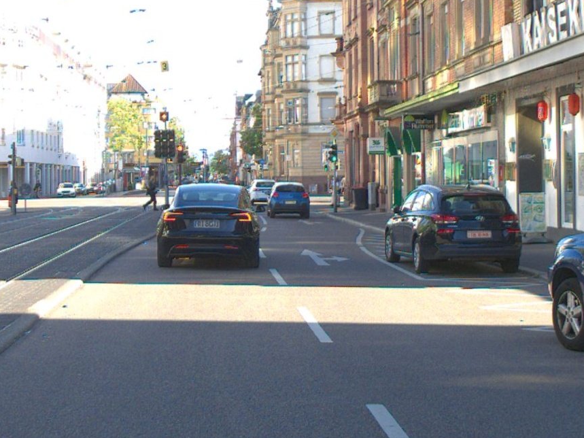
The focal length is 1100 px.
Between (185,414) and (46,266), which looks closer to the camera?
(185,414)

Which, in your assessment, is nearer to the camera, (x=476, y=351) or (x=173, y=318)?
(x=476, y=351)

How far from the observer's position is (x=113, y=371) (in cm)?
902

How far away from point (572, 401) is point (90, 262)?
42.7 ft

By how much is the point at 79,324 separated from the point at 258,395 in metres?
4.28

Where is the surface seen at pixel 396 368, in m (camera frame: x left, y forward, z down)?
(-0.90, 9.44, 1.22)

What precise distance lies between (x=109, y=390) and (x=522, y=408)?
3.01m

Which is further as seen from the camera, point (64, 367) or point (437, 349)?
point (437, 349)

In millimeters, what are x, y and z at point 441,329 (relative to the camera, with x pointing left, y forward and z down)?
(-1617, 11924, 1136)

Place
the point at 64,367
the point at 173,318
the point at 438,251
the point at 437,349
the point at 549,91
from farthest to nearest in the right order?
the point at 549,91
the point at 438,251
the point at 173,318
the point at 437,349
the point at 64,367

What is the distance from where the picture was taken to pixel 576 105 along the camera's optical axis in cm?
2327

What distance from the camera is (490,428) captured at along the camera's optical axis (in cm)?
710

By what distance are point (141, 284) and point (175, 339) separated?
5568mm

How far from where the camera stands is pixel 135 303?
1394cm

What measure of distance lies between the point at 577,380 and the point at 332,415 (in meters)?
2.65

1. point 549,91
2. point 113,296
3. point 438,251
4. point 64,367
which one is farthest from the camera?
point 549,91

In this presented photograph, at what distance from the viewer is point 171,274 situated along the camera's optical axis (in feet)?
60.2

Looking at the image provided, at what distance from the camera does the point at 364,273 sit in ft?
62.4

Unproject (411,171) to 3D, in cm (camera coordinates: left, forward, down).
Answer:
(-479, 4401, -182)

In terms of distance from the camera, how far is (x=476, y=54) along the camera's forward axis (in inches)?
1262

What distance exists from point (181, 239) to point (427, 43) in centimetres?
2368

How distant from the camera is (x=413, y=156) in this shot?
44.1 m

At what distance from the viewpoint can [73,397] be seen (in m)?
7.92
